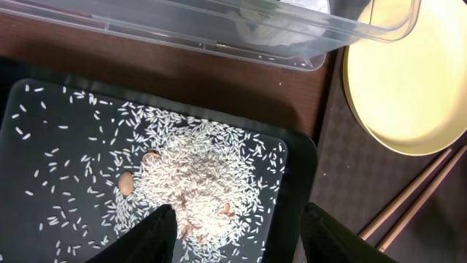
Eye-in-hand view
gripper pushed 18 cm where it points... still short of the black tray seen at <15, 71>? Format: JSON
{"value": false}
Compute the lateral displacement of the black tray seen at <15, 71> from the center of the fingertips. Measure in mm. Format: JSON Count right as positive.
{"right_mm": -166}
